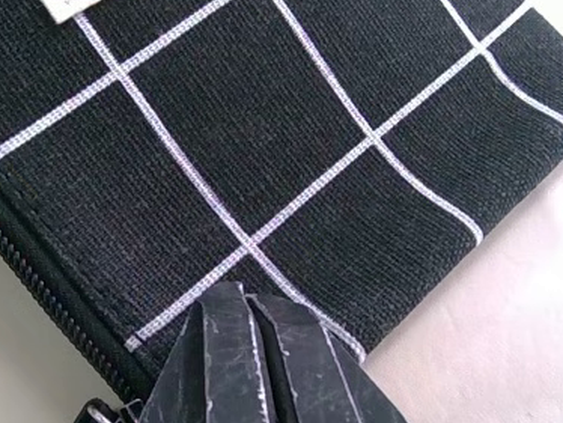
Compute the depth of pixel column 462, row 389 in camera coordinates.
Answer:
136 mm.
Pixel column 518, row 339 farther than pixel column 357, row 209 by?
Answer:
21 mm.
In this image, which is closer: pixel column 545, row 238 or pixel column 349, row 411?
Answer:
Pixel column 349, row 411.
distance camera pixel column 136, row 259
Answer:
100 mm.
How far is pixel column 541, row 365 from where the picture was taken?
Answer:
144 mm.
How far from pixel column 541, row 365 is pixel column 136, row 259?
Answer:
99 mm.
